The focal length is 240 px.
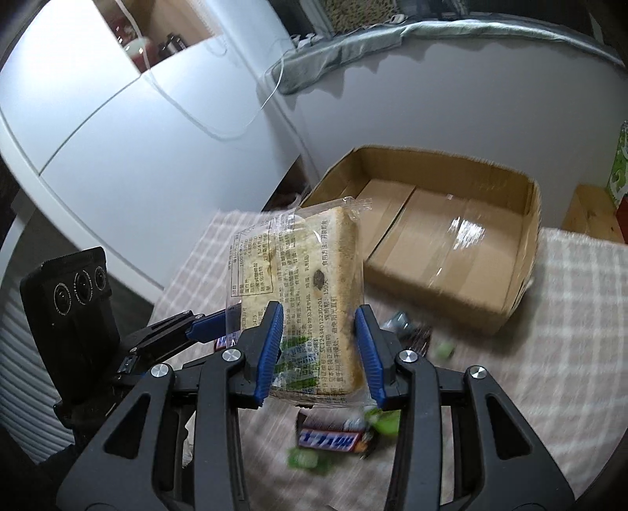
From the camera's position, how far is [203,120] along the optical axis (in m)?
0.500

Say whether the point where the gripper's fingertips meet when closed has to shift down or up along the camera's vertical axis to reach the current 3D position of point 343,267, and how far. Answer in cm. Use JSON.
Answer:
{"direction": "up", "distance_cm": 2.7}

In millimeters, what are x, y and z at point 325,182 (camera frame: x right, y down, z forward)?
(14, -88, 316)

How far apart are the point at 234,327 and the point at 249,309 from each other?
0.63 inches

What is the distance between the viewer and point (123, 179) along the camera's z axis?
363mm

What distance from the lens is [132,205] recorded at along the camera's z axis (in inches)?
15.34

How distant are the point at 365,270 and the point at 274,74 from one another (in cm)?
65.2

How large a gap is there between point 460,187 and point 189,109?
1.929 feet

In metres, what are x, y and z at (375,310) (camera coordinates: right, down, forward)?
(0.064, 0.066, 0.244)

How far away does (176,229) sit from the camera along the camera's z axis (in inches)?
19.09

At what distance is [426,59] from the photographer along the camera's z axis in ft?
1.278

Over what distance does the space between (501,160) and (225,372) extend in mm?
751

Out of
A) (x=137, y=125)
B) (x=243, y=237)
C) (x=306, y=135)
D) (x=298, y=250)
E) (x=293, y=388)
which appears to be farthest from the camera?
(x=306, y=135)

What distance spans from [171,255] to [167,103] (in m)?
0.356

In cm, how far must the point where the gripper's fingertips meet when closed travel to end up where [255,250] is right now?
5.6

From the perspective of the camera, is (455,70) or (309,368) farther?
(455,70)

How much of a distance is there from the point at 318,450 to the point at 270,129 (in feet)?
2.568

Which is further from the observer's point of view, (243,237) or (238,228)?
(238,228)

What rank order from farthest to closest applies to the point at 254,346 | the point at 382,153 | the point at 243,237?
the point at 382,153 > the point at 243,237 > the point at 254,346

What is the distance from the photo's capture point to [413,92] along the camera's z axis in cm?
47.9

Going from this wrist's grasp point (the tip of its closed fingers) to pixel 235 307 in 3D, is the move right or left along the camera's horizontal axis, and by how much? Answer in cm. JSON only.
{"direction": "left", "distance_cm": 5.0}

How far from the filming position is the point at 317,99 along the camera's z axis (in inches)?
24.17

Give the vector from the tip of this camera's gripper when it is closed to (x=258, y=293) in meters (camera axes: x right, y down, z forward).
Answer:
(-0.034, -0.010, 0.007)

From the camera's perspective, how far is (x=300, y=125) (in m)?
0.721

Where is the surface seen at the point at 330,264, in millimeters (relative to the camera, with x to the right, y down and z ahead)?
(8, 8, 122)

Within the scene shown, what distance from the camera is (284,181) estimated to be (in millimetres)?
899

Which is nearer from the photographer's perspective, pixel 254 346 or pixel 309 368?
pixel 254 346
